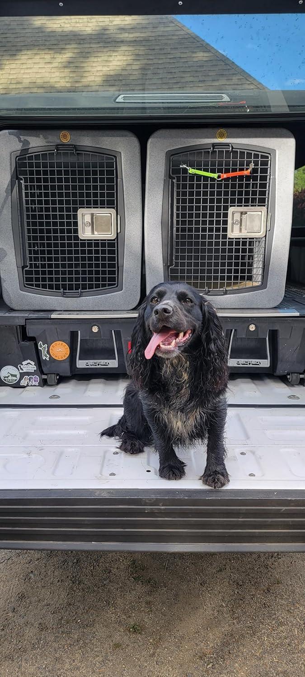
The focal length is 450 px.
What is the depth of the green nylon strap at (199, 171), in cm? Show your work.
Opposite edges: (180, 167), (218, 177)
Physical size ≈ 22.5 cm
Size in the image = sqrt((218 - 180)^2 + (177 - 167)^2) = 39 px
Depth = focal length * physical size / size in the image = 450 * 22.5 / 39 = 259.6 cm
